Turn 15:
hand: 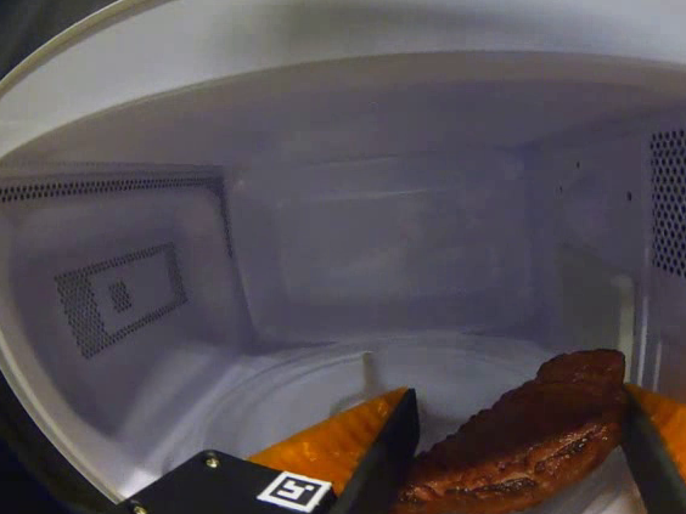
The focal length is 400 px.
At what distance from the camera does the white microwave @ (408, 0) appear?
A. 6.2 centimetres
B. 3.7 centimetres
A
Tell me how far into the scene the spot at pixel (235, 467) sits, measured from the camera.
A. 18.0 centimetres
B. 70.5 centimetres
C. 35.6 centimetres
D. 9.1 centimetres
D
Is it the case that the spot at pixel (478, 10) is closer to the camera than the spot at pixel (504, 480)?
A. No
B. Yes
B
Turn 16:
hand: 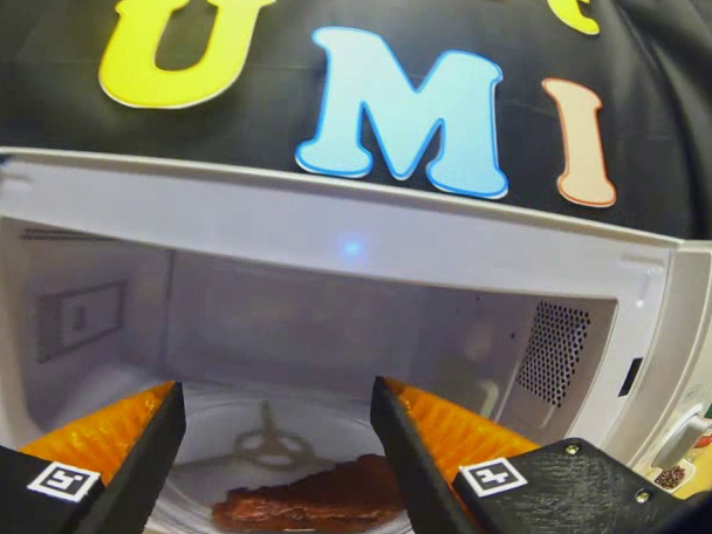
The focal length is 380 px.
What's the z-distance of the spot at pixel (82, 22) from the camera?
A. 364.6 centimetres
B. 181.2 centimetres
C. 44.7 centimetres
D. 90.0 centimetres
C
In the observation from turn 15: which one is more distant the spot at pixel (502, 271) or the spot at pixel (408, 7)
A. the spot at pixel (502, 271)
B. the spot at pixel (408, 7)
A
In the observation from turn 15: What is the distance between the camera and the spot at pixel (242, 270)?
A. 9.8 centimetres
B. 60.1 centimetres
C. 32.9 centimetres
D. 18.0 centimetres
C
